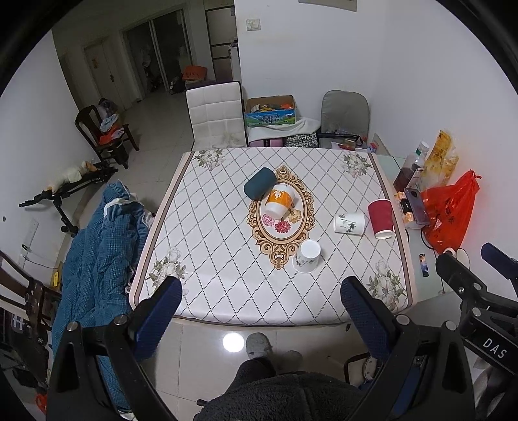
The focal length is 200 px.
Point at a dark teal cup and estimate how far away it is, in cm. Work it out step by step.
Pixel: (260, 183)
Endpoints: (247, 197), (272, 171)
Span in pixels = sqrt((272 - 247)^2 + (197 - 171)^2) = 36 px
Real span ≈ 11.4 cm
Distance from the camera = focal length * real span / span in pixels = 200 * 11.4 / 36 = 63.3 cm
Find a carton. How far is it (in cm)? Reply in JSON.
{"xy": [270, 110], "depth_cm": 118.5}
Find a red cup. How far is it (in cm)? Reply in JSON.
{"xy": [381, 219], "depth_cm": 50.8}
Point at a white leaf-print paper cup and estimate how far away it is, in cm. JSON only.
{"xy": [349, 223], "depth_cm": 50.8}
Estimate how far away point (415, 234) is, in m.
0.528
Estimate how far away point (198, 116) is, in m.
1.201
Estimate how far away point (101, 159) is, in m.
1.690
